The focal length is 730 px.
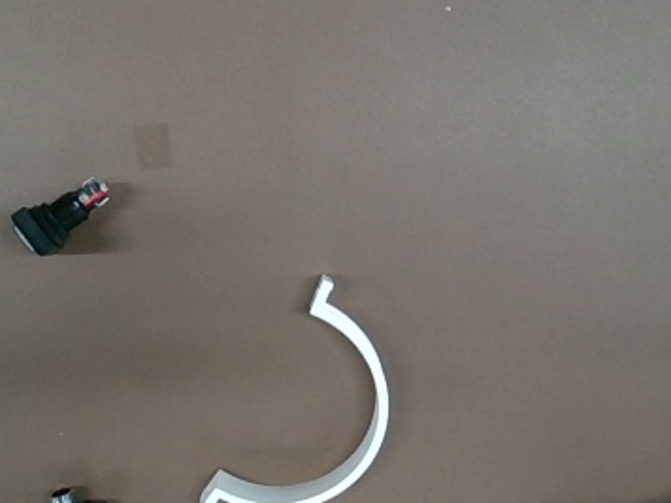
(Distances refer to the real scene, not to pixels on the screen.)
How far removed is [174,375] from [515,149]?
284 mm

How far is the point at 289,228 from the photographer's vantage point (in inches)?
19.96

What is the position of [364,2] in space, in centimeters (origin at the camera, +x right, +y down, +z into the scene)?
(1.8, -16.1, 48.8)

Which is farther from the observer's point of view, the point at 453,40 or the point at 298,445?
the point at 298,445

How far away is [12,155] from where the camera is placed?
1.609 feet

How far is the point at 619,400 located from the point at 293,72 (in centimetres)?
32.6

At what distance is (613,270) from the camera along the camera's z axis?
1.714 feet

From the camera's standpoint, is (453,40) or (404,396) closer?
(453,40)

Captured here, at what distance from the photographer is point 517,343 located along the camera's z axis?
52.7 centimetres

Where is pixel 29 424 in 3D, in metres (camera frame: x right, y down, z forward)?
(-0.228, 0.129, 0.518)

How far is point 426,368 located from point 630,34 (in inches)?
10.15

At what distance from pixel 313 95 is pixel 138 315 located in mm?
196

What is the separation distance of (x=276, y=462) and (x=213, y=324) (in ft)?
0.372

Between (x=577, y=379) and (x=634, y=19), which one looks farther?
(x=577, y=379)

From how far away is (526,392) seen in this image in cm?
53.2

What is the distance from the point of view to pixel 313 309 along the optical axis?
0.499 m

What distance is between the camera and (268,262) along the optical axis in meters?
0.510

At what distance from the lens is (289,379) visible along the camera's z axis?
1.714ft

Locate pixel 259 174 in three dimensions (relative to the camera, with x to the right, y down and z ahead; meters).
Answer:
(-0.053, -0.052, 0.501)

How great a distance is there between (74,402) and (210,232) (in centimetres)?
16.3

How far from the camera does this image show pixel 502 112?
503mm
